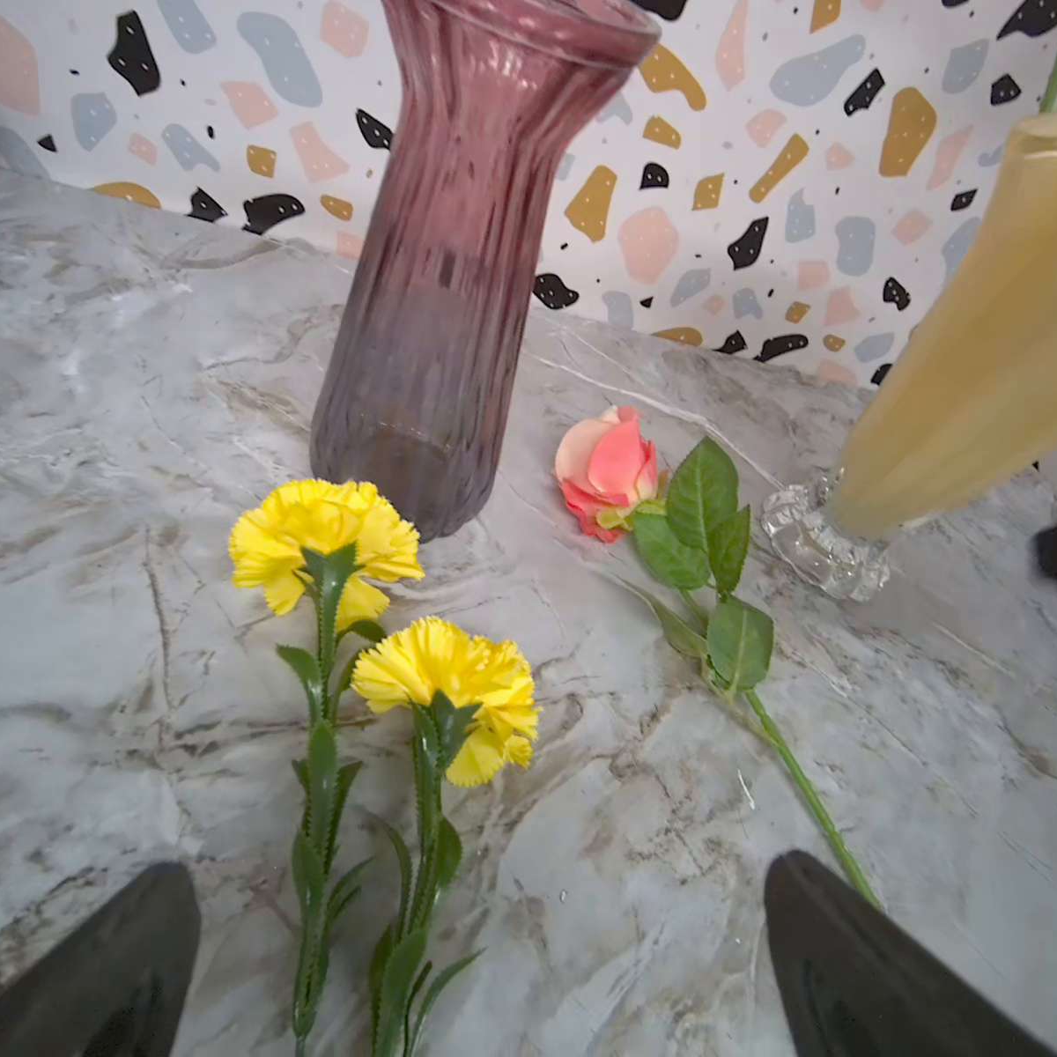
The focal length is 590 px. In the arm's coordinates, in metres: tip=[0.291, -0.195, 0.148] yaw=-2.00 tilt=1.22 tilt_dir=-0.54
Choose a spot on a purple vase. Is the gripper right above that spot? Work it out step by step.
Purple vase: pixel (509, 68)
Spot straight below the gripper: (353, 1004)
Offset right in the image ~ -0.010 m (measured parallel to the ground, though from here the point appears right of the landing spot)
Offset up in the image ~ 0.195 m
Image right, in the arm's axes = (cos(yaw), sin(yaw)) = (cos(-2.00), sin(-2.00)) = (-0.416, -0.909)
Image up, in the arm's axes = (-sin(yaw), cos(yaw)) = (0.909, -0.416)
Move = offset right * image right + offset up * image up = -0.010 * (-0.416, -0.909) + 0.195 * (0.909, -0.416) = (0.181, -0.072) m
Target = tip + move = (0.291, -0.195) + (0.181, -0.072) = (0.472, -0.267) m
Distance to move = sqrt(0.181**2 + (-0.072)**2) = 0.195 m
Lined up (within 0.02 m)? 0.195 >= 0.02, so no
